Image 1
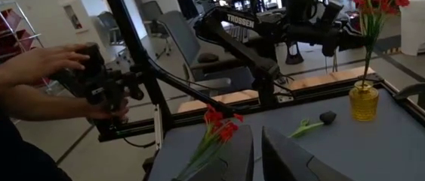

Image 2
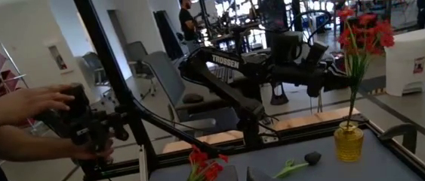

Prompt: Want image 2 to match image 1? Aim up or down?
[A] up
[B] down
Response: [B]

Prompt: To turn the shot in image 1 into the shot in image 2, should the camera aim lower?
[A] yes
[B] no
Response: [B]

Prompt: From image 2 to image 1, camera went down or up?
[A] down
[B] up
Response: [A]

